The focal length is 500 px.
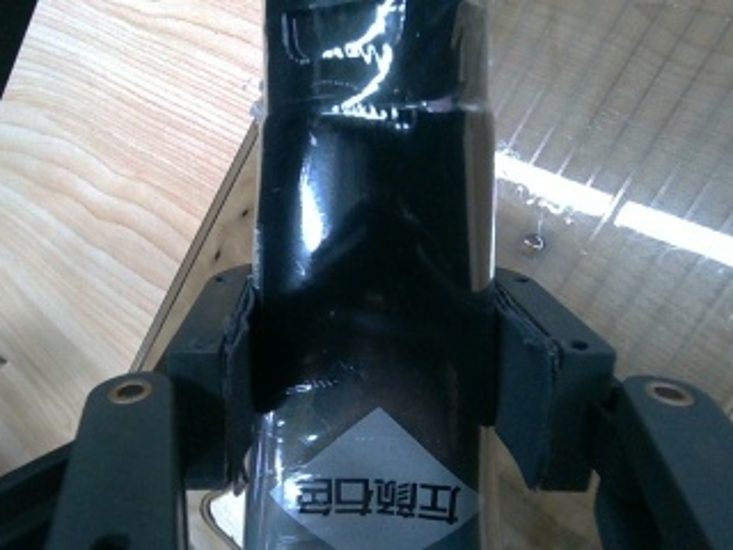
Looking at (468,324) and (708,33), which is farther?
(708,33)

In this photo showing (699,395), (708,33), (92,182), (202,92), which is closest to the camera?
(699,395)

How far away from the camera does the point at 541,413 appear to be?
7.5cm

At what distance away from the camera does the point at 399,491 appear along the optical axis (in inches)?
3.06

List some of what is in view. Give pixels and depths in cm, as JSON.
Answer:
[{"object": "black glossy packet", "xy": [372, 230], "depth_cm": 7.8}, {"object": "box floor", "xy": [642, 113], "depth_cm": 17.4}]

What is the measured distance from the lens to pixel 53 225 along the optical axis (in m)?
0.277

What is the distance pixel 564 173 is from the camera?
0.595ft

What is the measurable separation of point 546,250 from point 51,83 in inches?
11.51

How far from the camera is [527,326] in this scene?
0.080 metres

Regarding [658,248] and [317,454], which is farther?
[658,248]

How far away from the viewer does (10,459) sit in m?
0.283

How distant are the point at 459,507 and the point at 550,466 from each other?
0.015 meters

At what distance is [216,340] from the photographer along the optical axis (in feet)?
0.234

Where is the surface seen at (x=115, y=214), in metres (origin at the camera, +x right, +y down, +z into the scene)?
(-0.137, -0.033, 0.260)

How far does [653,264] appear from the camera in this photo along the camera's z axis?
0.172 meters

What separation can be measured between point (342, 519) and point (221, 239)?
9.8cm

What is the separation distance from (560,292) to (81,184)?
25.4 cm

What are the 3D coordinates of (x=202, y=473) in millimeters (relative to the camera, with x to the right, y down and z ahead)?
(-25, 30, 73)
